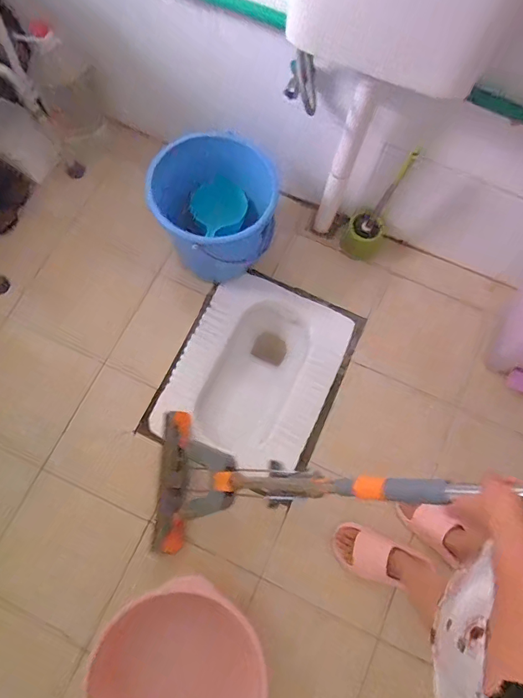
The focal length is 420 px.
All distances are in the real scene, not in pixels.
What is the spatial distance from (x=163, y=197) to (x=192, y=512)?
0.792 metres

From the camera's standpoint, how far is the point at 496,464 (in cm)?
105.8

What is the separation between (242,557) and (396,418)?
53.9cm

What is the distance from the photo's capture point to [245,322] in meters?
1.279

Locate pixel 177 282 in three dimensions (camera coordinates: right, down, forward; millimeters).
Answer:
(-256, -199, 1258)

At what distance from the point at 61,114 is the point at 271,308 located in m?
0.836

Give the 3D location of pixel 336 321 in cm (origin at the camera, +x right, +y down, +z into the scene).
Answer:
(22.1, -8.0, 123.7)

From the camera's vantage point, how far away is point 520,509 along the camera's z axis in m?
0.438

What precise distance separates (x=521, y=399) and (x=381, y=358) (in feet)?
1.279

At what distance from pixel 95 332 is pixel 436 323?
1021 mm

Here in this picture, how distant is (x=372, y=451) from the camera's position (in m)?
1.085

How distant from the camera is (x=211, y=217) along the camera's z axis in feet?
3.771

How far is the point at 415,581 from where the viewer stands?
3.229ft

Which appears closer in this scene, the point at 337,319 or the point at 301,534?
the point at 301,534

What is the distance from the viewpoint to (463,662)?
576 millimetres

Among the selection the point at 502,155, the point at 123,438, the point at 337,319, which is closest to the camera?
the point at 502,155

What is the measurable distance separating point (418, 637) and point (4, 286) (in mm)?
1414

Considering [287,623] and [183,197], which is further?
[183,197]

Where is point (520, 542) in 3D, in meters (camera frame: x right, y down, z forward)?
(0.251, 0.188, 0.404)

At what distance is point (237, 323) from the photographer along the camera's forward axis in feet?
4.153

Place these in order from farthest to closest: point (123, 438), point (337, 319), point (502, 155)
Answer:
point (337, 319)
point (123, 438)
point (502, 155)

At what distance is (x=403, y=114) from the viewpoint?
0.891 metres

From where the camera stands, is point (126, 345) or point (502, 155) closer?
point (502, 155)
